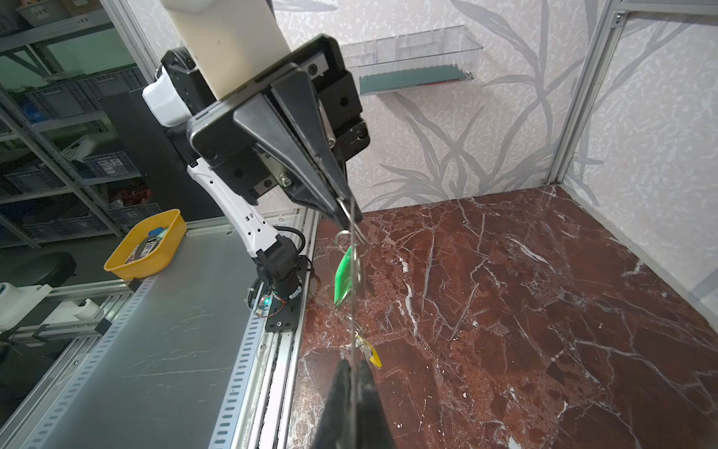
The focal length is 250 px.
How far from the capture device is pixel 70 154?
6.971 ft

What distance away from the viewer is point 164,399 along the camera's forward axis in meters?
0.481

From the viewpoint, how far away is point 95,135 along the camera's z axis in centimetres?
225.4

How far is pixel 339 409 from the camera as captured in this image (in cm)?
6.9

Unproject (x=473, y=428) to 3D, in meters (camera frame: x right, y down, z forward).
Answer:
(0.184, 0.280, 0.372)

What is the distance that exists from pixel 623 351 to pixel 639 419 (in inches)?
3.72

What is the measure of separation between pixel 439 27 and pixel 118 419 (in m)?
0.989

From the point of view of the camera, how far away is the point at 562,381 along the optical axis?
39.3cm

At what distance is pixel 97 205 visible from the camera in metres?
2.358

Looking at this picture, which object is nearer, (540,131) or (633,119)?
(633,119)

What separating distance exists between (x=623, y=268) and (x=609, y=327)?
0.497ft

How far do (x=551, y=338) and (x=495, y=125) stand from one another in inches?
20.09

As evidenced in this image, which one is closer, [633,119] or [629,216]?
[633,119]

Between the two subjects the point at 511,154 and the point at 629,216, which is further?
the point at 511,154

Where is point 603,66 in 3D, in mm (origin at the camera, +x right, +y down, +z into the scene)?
(579, -341, 575)

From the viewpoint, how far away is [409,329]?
0.495 m

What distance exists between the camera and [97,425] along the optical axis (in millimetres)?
468
